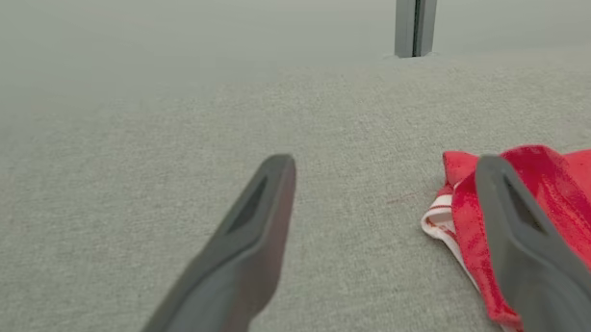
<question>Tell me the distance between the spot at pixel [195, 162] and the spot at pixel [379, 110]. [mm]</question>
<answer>129 mm or so.</answer>
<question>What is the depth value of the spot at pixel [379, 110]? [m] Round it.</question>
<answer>Maybe 0.34 m.</answer>
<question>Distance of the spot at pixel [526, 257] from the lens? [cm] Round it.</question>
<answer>Roughly 7 cm from the viewpoint.</answer>
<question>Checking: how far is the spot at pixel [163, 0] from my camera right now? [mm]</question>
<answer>Around 669 mm.</answer>
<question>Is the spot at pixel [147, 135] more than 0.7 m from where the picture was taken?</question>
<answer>no</answer>
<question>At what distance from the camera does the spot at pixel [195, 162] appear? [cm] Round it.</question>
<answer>Its depth is about 30 cm.</answer>
